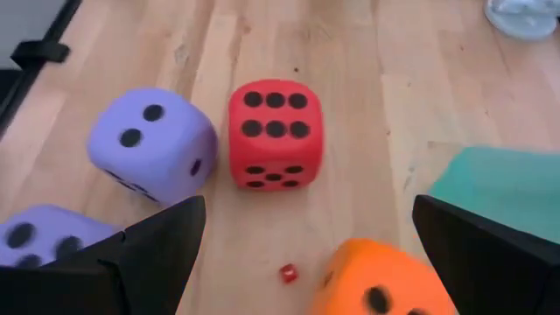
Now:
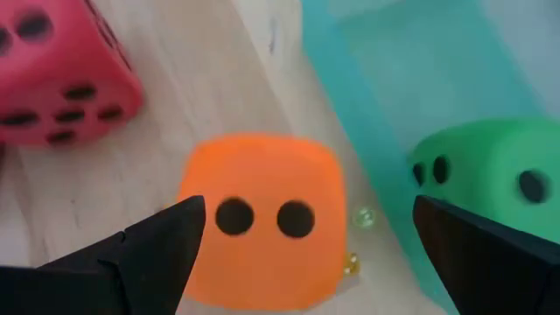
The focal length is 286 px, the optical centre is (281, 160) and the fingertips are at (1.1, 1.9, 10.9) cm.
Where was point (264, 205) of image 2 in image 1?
[400, 301]
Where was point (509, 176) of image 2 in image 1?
out of view
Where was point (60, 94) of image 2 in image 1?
[285, 167]
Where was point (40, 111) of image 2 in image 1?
[266, 171]
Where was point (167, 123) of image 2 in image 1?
[313, 203]
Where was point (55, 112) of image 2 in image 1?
[271, 174]
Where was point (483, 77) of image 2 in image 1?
out of view
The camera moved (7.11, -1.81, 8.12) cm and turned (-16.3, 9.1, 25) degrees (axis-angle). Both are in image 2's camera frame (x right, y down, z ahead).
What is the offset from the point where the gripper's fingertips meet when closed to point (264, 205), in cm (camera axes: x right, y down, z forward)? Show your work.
Match in image 1: (400, 301)
Lens distortion: small
Corrected for the turn = (400, 301) rotated by (16.3, -9.1, -25) degrees = (370, 162)
Disparity in x = 370 - 264 = 106 px
Pixels from centre = 370 - 281 = 89 px
Depth = (focal length · move right - pixels from centre · move ahead) / disparity = (286 · 7.11 - 89 · 8.12) / 106 = (2033.46 - 722.68) / 106 = 1310.78 / 106 = 12.4 cm
Right of the camera = (x - centre x) · depth / focal length = (264 - 281) · 12.4 / 286 = -0.7 cm
Down from the camera = (y - centre y) · depth / focal length = (205 - 160) · 12.4 / 286 = 2.0 cm
From the fingertips = (right, down, depth) - fingertips = (-0.7, 2.0, 12.4) - (1.1, 1.9, 10.9) = (-1.8, 0.1, 1.5) cm
Would the fingertips close on that exact spot? maybe
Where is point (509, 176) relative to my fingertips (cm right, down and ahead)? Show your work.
Match in image 1: out of view, so can't triangulate
Estimated depth ≈ 12.0 cm
Right of the camera = (x - centre x) · depth / focal length = (509 - 281) · 12.0 / 286 = 9.6 cm
Down from the camera = (y - centre y) · depth / focal length = (176 - 160) · 12.0 / 286 = 0.7 cm
From the fingertips = (right, down, depth) - fingertips = (9.6, 0.7, 12.0) - (1.1, 1.9, 10.9) = (8.5, -1.2, 1.1) cm
Would the fingertips close on that exact spot? no
